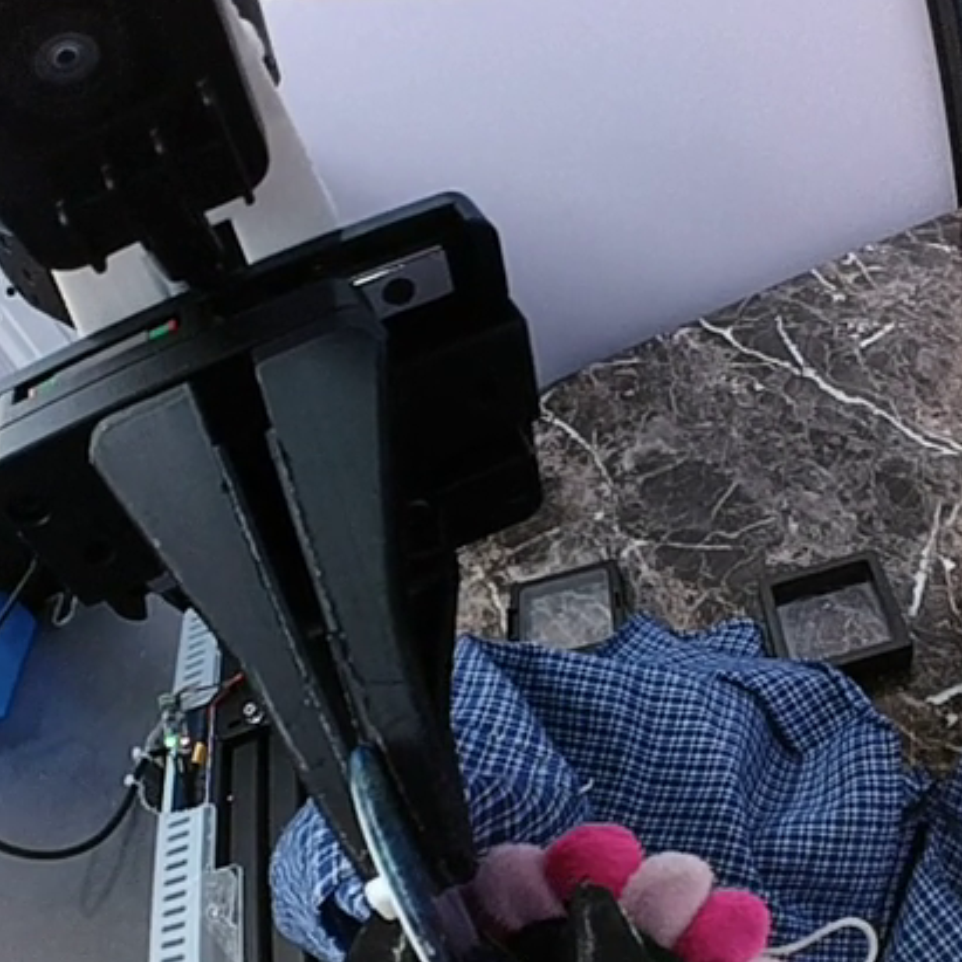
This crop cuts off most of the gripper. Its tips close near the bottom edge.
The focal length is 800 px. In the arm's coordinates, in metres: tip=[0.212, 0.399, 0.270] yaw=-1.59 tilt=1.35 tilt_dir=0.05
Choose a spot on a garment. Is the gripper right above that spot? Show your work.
Garment: pixel (750, 764)
Going straight down, the gripper lands at: (502, 918)
Gap right in the image ≈ 0.040 m
Gap up in the image ≈ 0.132 m
Image right, in the arm's axes = (cos(yaw), sin(yaw)) = (cos(-1.59), sin(-1.59)) = (-0.019, -1.000)
Image up, in the arm's axes = (-sin(yaw), cos(yaw)) = (1.000, -0.019)
Move = gap right * image right + gap up * image up = 0.040 * (-0.019, -1.000) + 0.132 * (1.000, -0.019) = (0.131, -0.043) m
Goal = tip + move = (0.212, 0.399) + (0.131, -0.043) = (0.343, 0.356) m
Distance to move = sqrt(0.131^2 + (-0.043)^2) = 0.138 m
Lined up (within 0.02 m)? 0.138 >= 0.02, so no
